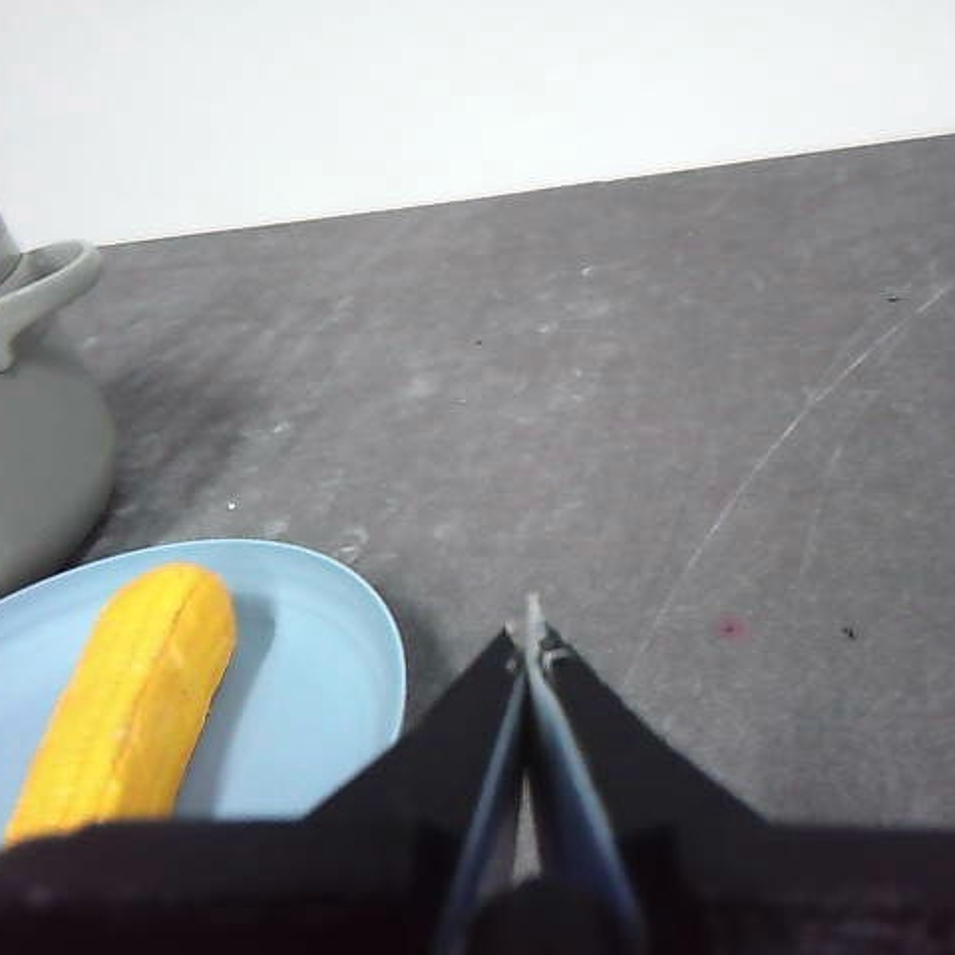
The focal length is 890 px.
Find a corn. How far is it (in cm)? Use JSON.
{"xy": [130, 711], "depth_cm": 25.5}
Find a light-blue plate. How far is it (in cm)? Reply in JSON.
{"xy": [307, 707], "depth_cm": 29.3}
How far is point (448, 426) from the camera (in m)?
0.44
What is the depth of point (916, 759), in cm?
24.4
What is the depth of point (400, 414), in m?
0.46
